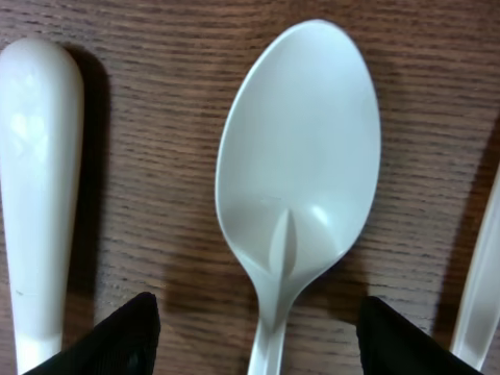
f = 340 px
- Suppose a tracker confused the two and placed the rounded white handle near (36, 188) at the white plastic spoon near (297, 156)'s location. In the image, is its error toward the right or left?
- right
- Which one, the white plastic spoon near (297, 156) or the rounded white handle near (36, 188), is not the leftmost of the two?
- the white plastic spoon
